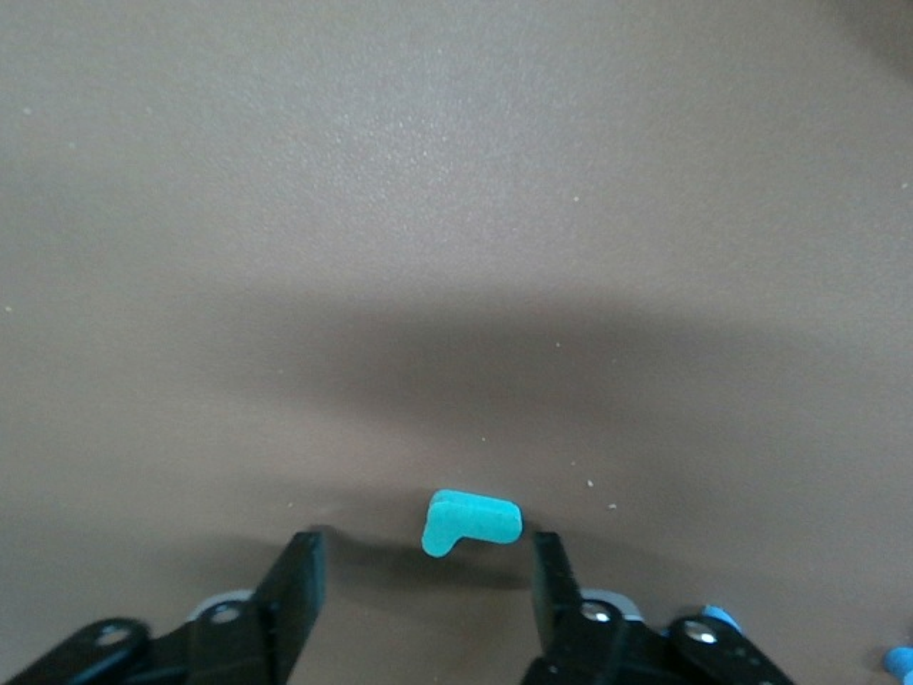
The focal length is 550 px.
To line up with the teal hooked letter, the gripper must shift right.
